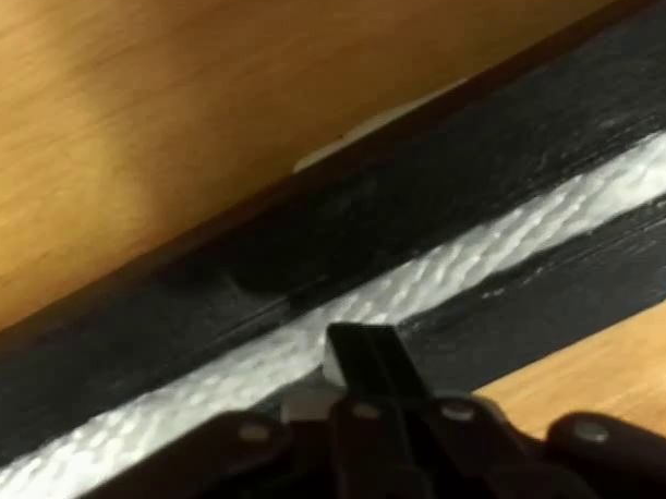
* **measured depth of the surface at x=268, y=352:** 18.8 centimetres
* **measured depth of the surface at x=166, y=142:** 22.1 centimetres
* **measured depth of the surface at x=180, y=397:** 18.8 centimetres
